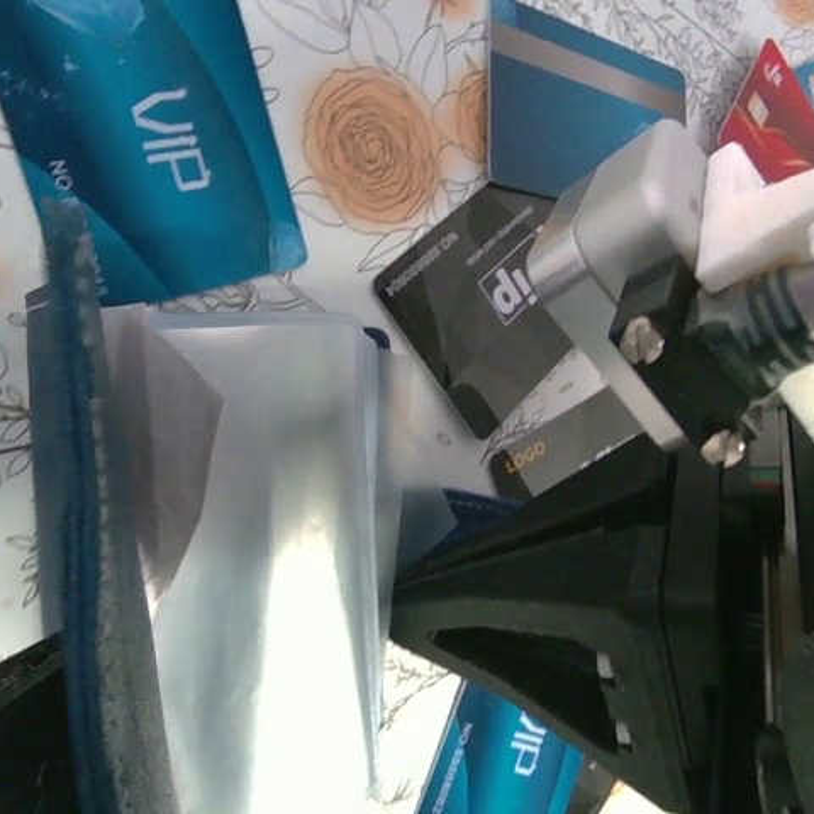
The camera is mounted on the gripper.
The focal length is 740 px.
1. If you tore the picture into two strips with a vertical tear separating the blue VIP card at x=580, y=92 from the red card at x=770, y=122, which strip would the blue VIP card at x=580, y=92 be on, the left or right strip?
left
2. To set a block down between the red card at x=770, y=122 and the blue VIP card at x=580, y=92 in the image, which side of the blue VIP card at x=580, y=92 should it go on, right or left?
right
